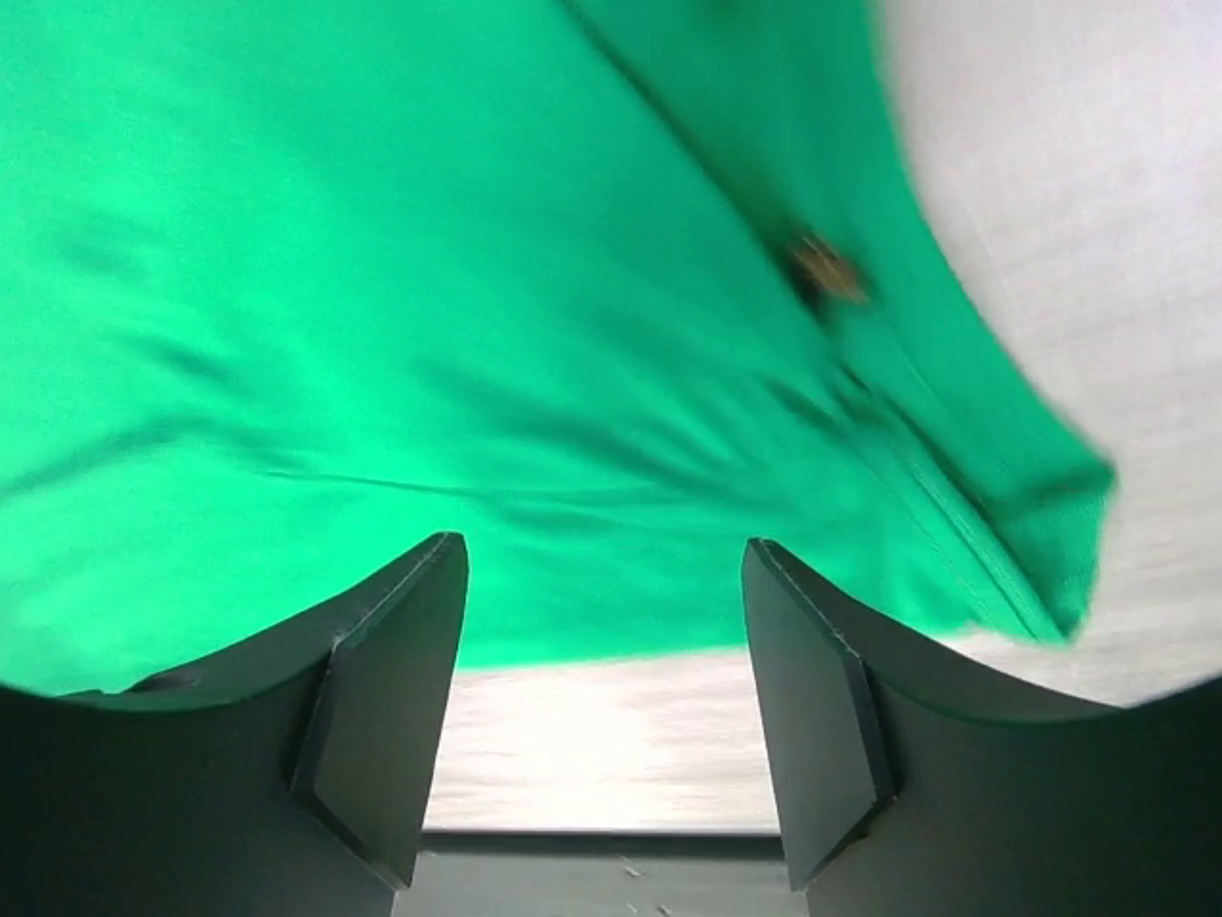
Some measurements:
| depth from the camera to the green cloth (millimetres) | 182 |
